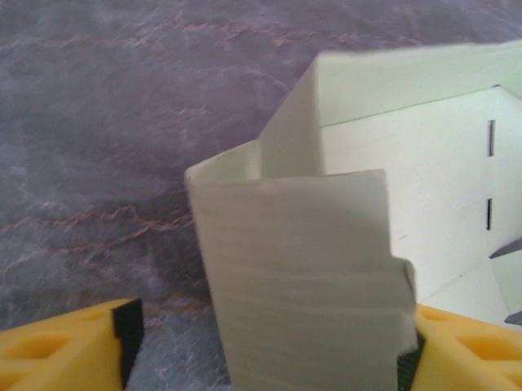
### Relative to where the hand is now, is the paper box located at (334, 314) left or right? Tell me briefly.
For alignment with the paper box located at (334, 314), the direction of travel is right.

